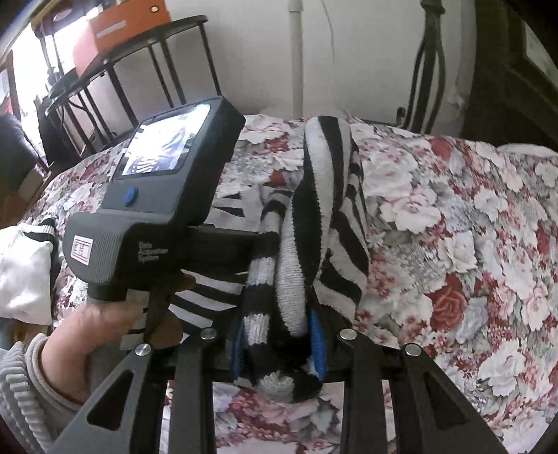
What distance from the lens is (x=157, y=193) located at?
89 millimetres

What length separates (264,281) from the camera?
98 mm

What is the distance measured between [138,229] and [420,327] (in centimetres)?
27.5

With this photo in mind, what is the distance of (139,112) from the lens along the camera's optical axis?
0.768 meters

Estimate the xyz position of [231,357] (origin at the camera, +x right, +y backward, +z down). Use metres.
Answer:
(-0.017, -0.068, 0.047)

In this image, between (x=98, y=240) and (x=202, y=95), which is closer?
(x=98, y=240)

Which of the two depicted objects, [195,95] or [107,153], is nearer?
[107,153]

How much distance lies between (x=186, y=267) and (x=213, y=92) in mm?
849

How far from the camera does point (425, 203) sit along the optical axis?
289 millimetres

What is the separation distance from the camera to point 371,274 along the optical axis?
249 mm

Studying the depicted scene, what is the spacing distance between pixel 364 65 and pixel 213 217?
67.9 cm

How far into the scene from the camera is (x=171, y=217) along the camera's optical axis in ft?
0.272

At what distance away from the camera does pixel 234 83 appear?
2.174 feet

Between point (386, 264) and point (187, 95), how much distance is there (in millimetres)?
900

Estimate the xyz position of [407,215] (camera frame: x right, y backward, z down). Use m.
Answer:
(0.188, -0.283, -0.018)

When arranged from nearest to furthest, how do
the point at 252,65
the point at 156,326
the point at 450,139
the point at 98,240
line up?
the point at 98,240 → the point at 156,326 → the point at 450,139 → the point at 252,65

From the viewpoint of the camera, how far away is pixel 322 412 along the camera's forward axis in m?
0.154
